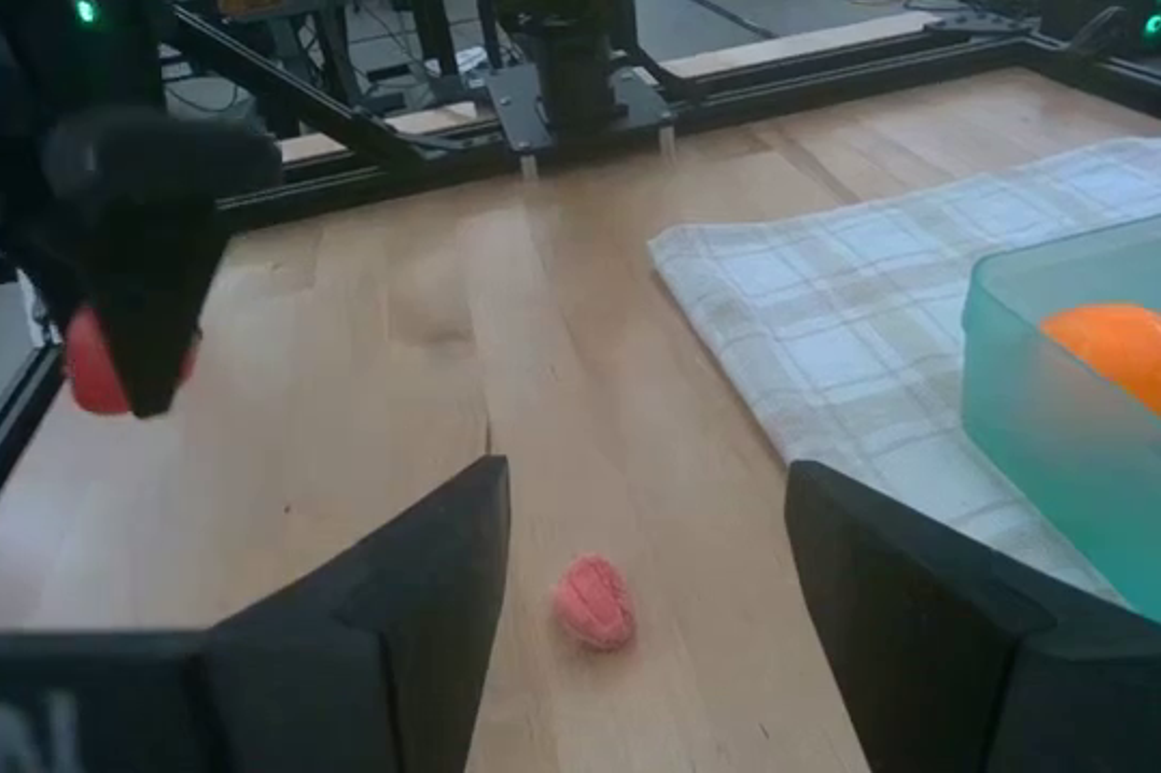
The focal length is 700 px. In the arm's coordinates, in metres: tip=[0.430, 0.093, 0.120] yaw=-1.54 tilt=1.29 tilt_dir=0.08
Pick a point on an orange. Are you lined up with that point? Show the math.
Orange: at (1121, 339)
Spot straight below the gripper: below the picture
Gap right in the picture: about 0.158 m
Gap up in the picture: about 0.118 m
Picture right, in the arm's axes = (cos(yaw), sin(yaw)) = (cos(-1.54), sin(-1.54)) = (0.031, -1.000)
Picture up, in the arm's axes = (-sin(yaw), cos(yaw)) = (1.000, 0.031)
Move = gap right * picture right + gap up * picture up = 0.158 * (0.031, -1.000) + 0.118 * (1.000, 0.031) = (0.123, -0.154) m
Target = tip + move = (0.430, 0.093) + (0.123, -0.154) = (0.553, -0.061) m
Distance to move = sqrt(0.123^2 + (-0.154)^2) = 0.197 m
Lined up (within 0.02 m)? 0.197 >= 0.02, so no
